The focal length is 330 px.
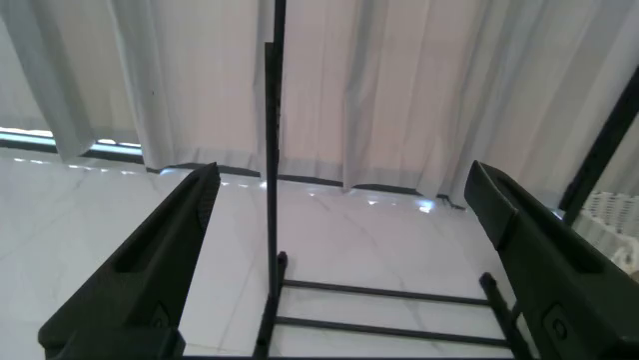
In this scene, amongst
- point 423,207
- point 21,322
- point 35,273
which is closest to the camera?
point 21,322

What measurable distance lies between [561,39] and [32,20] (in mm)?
2044

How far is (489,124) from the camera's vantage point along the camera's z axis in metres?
1.337

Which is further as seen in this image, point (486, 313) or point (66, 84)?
point (66, 84)

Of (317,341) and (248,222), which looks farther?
(248,222)

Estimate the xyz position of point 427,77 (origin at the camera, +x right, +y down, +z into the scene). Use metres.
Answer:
(0.467, -0.446, 1.359)

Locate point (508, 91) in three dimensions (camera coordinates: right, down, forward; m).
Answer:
(0.772, -0.370, 1.290)

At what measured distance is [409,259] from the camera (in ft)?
3.996

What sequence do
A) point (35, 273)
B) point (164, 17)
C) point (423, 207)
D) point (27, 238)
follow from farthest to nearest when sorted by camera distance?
point (423, 207)
point (164, 17)
point (27, 238)
point (35, 273)

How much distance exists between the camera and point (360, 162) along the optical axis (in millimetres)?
1571

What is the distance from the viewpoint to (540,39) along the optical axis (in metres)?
1.197

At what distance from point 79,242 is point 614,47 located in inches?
82.49

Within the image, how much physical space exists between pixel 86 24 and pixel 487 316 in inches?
73.16

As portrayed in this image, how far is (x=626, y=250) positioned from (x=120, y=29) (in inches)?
65.09

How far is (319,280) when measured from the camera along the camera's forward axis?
3.582 ft

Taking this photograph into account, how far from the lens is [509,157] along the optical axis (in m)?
1.475

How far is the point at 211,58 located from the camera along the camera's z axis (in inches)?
54.20

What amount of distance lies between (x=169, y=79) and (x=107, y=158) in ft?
1.861

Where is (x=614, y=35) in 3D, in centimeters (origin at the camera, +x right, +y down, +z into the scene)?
(109.6, -54.5, 117.7)

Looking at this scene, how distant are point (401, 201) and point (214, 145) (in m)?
0.969

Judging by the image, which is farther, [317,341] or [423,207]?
[423,207]

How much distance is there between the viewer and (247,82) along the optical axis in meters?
1.414

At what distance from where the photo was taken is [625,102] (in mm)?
639
